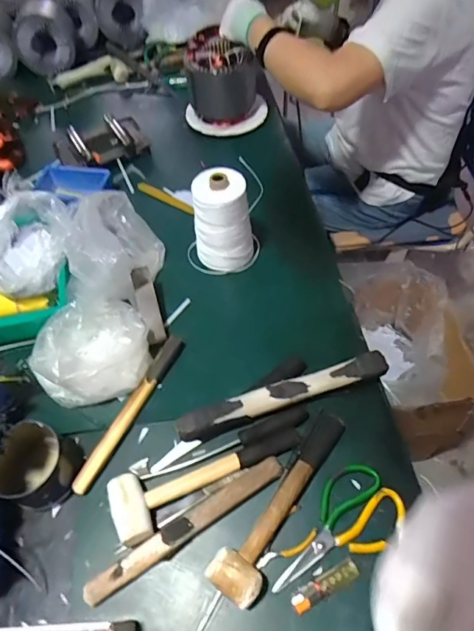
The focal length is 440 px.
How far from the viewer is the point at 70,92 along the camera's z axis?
126.0 centimetres

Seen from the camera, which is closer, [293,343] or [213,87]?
[293,343]

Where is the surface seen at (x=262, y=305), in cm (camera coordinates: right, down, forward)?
(4.9, -1.9, 83.3)

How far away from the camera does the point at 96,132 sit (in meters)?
1.07

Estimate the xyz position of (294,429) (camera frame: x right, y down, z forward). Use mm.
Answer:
(82, 161, 615)

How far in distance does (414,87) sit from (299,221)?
1.244ft

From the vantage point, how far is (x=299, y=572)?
20.58 inches

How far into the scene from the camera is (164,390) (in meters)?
0.68

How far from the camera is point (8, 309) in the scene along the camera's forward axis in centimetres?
75.5

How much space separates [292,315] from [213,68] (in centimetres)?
57.8

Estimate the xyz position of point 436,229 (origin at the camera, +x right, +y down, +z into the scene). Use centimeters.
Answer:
(56.7, -24.6, 123.9)

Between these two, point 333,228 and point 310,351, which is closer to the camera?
point 310,351

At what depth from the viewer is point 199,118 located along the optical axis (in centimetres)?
107.0

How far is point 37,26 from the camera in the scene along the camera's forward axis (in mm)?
1217

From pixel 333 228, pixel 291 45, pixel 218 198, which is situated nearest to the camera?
pixel 218 198

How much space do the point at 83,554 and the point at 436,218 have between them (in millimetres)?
1189

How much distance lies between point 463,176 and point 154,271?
976 mm

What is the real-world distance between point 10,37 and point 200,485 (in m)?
1.34

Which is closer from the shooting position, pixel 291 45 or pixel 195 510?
pixel 195 510

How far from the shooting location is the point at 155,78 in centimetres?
121.7

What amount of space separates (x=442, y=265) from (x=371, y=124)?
95.2 cm

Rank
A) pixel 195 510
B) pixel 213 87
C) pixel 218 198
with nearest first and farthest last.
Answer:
1. pixel 195 510
2. pixel 218 198
3. pixel 213 87

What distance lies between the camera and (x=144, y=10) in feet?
4.29
